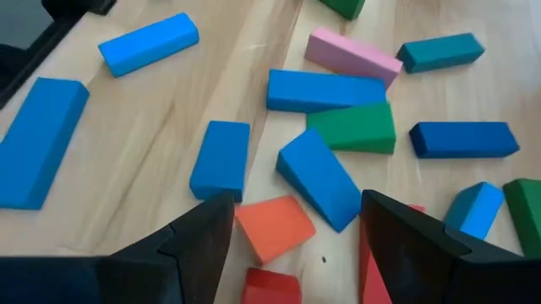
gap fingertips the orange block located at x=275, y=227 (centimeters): 4.1
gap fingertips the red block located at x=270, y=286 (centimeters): 5.8
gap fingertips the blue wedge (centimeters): 6.4
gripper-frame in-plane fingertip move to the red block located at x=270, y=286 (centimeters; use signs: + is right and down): [-1.1, 5.6]
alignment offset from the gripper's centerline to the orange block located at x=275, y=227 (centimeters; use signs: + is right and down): [-0.9, 3.2]
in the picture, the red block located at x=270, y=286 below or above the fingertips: below
